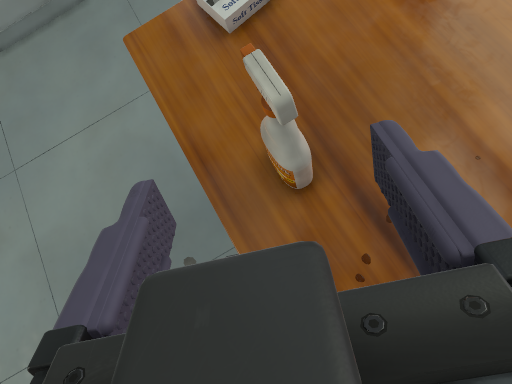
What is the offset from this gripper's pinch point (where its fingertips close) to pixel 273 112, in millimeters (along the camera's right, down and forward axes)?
(17, -88, 258)

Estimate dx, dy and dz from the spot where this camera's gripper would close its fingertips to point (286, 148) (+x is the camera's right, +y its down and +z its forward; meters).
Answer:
(0.039, -0.056, 0.344)

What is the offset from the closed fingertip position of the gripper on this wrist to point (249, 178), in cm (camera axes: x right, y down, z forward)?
(-1.6, -1.9, 49.6)

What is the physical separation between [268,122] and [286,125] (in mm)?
25

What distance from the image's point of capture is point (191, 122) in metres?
0.712

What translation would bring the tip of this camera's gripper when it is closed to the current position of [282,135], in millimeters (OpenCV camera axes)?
(32, -72, 327)

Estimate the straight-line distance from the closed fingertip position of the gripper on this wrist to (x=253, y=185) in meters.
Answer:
0.491

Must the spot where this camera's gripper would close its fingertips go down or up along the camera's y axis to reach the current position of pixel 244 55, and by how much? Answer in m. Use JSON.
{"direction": "up", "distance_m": 0.153}

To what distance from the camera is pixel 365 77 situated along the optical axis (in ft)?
2.196

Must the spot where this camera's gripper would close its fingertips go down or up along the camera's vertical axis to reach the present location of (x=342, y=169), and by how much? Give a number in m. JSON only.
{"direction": "up", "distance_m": 0.034}

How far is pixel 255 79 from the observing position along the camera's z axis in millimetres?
403

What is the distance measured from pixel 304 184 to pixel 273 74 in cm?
25.3

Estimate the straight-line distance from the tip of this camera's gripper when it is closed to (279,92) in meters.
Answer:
0.255

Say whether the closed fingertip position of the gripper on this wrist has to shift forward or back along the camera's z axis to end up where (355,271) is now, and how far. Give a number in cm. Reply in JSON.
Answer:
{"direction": "forward", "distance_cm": 41.6}

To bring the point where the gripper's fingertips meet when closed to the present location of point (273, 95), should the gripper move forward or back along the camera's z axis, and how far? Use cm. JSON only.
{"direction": "forward", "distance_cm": 23.2}

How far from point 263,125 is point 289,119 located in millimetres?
124

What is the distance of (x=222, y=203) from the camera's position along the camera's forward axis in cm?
65.0

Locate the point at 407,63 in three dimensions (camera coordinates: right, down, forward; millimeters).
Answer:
(285, -241, 661)

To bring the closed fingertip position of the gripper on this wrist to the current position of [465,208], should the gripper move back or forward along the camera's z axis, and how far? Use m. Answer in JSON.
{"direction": "back", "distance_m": 0.065}

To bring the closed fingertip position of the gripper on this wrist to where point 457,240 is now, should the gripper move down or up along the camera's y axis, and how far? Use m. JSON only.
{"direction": "down", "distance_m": 0.018}
